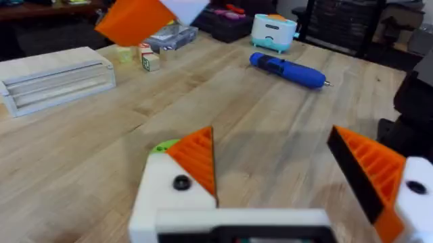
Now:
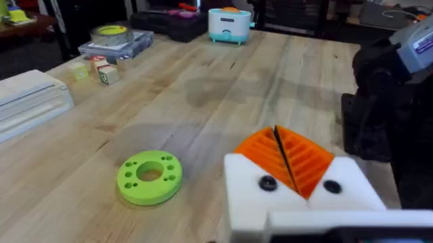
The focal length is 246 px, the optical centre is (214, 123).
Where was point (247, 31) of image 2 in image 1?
[289, 41]
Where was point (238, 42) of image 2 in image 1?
[279, 51]
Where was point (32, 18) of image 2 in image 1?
[87, 0]
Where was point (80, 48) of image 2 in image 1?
hidden
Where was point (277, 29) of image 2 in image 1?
[318, 44]
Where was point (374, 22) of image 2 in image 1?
[423, 51]
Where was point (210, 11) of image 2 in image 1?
[256, 16]
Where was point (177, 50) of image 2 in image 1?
[218, 49]
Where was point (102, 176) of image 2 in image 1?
[133, 155]
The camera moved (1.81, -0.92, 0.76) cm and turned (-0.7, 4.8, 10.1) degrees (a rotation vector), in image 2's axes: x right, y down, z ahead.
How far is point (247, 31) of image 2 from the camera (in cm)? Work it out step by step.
In image 1: (289, 41)
Lens distortion: small
With the camera's turn undone = (289, 41) rotated by (0.7, -4.8, -10.1) degrees = (252, 29)
Disparity in x = 252 - 247 = 5 px, too small to triangulate
Estimated depth ≈ 78.0 cm
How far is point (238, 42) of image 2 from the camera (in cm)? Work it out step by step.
In image 1: (279, 51)
Lens distortion: small
With the camera's turn undone = (279, 51) rotated by (0.7, -4.8, -10.1) degrees = (244, 41)
Disparity in x = 244 - 238 = 6 px, too small to triangulate
Estimated depth ≈ 79.8 cm
